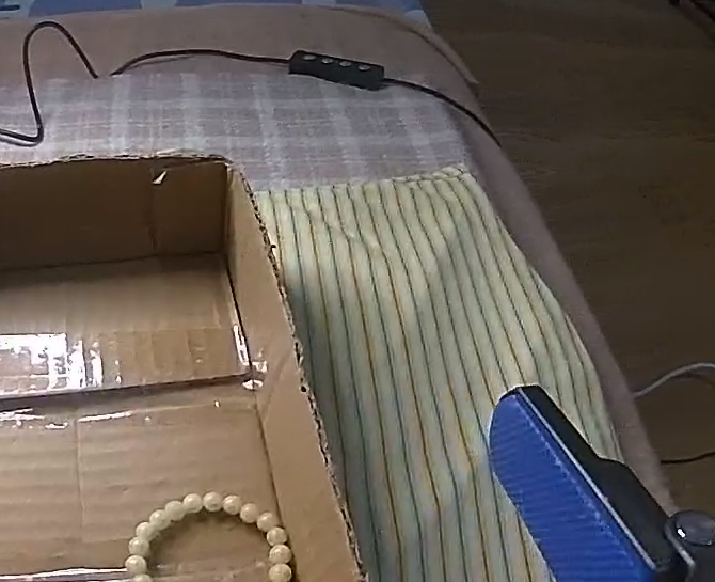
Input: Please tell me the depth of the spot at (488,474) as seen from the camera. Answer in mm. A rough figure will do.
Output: 277 mm.
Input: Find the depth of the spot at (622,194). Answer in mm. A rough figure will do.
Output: 1002 mm.
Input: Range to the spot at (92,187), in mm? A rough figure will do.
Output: 283 mm.
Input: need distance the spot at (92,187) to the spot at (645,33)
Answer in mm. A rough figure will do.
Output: 1533 mm.
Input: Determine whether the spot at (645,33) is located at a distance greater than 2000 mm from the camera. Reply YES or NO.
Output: NO.
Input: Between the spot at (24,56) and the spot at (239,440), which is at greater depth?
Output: The spot at (24,56).
